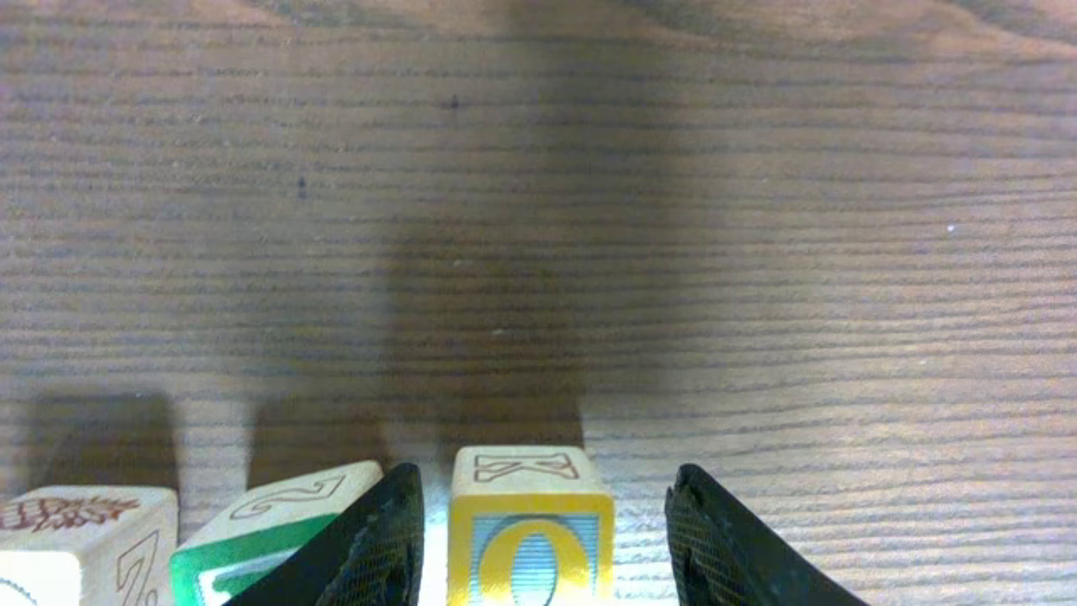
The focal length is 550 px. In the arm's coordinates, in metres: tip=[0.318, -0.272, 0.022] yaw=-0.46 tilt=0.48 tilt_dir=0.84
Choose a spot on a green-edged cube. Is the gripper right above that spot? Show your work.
Green-edged cube: at (268, 537)
Going straight down, the gripper lands at: (537, 497)
Offset right in the image: about -0.045 m
Offset up in the image: about -0.006 m
Image right, in the arm's axes = (cos(yaw), sin(yaw)) = (cos(-0.46), sin(-0.46)) = (0.896, -0.444)
Image up, in the arm's axes = (-sin(yaw), cos(yaw)) = (0.444, 0.896)
Move = offset right * image right + offset up * image up = -0.045 * (0.896, -0.444) + (-0.006) * (0.444, 0.896) = (-0.043, 0.015) m
Goal = tip + move = (0.318, -0.272) + (-0.043, 0.015) = (0.275, -0.257) m
Distance to move = sqrt((-0.043)^2 + 0.015^2) = 0.046 m
Lined up (within 0.02 m)? 0.046 >= 0.02, so no
